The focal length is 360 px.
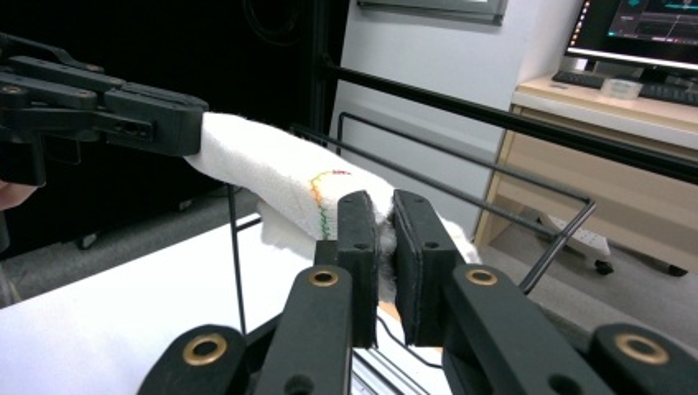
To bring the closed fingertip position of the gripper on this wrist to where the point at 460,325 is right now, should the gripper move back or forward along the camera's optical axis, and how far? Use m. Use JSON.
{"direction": "back", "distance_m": 0.044}

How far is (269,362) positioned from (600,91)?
1489mm

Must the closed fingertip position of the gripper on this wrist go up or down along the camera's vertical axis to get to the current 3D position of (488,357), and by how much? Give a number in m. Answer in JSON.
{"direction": "down", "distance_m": 0.018}

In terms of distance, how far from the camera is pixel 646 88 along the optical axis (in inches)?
46.85

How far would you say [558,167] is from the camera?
1.235 meters

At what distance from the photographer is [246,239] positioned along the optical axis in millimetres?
563

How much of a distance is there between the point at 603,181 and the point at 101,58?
5.327ft

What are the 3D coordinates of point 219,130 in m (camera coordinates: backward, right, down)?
(-0.169, -0.061, -0.031)

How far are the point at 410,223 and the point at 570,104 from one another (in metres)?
1.254

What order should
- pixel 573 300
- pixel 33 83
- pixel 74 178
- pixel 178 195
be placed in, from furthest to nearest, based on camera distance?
1. pixel 178 195
2. pixel 573 300
3. pixel 74 178
4. pixel 33 83

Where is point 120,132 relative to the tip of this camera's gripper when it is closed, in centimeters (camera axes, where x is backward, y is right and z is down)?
(-4.7, -11.1, -3.6)

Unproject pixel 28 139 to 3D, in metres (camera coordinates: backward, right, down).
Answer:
(-0.143, -0.129, -0.023)

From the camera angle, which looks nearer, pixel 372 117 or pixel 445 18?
pixel 445 18

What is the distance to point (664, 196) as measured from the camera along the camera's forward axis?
1056mm

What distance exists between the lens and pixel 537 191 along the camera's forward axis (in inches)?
51.68

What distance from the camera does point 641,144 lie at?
3.373ft

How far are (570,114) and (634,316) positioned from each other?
0.824 metres

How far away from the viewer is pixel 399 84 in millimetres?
1179

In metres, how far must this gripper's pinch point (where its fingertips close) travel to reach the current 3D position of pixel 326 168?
0.030

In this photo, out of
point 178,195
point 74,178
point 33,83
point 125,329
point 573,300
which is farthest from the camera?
point 178,195

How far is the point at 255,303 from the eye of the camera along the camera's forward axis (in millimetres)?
452

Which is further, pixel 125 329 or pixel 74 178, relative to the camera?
pixel 74 178

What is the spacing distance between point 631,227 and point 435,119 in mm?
763

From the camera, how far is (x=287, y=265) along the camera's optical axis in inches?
20.41

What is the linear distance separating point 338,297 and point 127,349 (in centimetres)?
42.4

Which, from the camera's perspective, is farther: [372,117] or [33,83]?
[372,117]

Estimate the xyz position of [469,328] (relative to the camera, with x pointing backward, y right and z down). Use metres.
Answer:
(-0.061, 0.021, 0.022)
